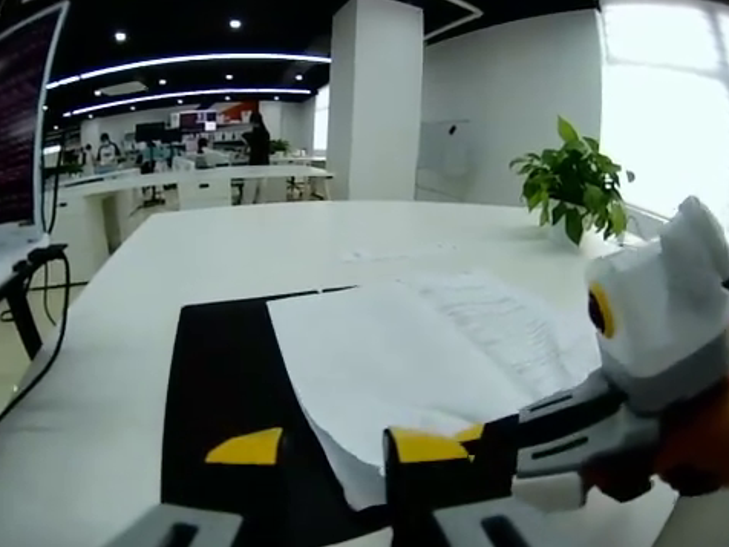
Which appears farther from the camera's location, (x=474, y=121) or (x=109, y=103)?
(x=109, y=103)

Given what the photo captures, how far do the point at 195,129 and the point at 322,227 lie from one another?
181.80 inches

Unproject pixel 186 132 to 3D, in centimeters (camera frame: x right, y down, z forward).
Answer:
(-264.6, -217.6, 400.6)

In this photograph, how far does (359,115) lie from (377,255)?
96.85 inches

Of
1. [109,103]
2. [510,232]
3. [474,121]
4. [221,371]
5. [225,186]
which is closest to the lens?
[221,371]

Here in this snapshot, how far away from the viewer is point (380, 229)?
2.603ft

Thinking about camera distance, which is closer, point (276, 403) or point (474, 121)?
point (276, 403)

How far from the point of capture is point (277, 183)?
4743 mm

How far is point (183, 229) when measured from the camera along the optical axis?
715mm

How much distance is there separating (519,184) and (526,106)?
776mm

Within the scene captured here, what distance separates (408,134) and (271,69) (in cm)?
437.3

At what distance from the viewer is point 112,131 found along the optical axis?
4.60 m

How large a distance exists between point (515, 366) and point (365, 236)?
488mm

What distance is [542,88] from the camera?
225.9cm

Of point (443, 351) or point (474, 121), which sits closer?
point (443, 351)

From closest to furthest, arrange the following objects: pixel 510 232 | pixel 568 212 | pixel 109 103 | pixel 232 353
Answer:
pixel 232 353 → pixel 568 212 → pixel 510 232 → pixel 109 103

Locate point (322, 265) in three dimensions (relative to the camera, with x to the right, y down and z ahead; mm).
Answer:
(-69, -13, 526)

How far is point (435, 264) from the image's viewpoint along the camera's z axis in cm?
57.6

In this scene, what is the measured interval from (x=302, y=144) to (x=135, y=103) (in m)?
3.70

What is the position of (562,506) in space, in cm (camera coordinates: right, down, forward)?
(14.3, 15.7, 14.7)

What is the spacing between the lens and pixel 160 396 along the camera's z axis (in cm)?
21.9

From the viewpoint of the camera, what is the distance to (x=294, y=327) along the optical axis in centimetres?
34.4

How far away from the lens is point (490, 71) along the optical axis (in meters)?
2.75
